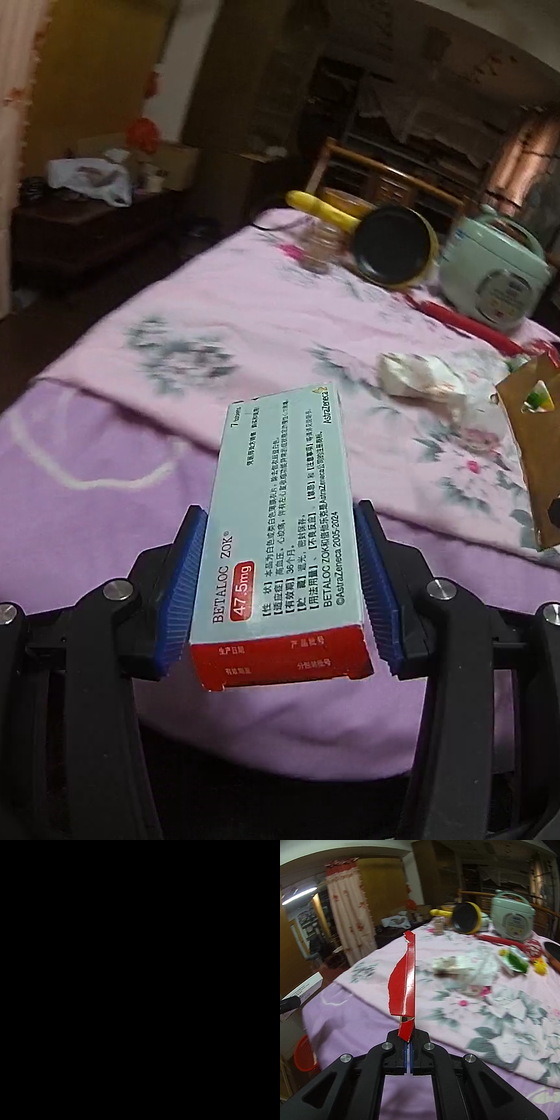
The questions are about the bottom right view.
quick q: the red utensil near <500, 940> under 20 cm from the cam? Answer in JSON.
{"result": false}
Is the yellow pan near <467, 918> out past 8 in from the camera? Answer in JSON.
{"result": true}
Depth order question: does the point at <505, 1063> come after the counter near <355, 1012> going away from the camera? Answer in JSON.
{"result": false}
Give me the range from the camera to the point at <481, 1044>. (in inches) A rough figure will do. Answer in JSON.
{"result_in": 7}
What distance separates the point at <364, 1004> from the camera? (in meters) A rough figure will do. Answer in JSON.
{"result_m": 0.29}
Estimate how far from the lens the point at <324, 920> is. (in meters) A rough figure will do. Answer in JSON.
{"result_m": 2.66}
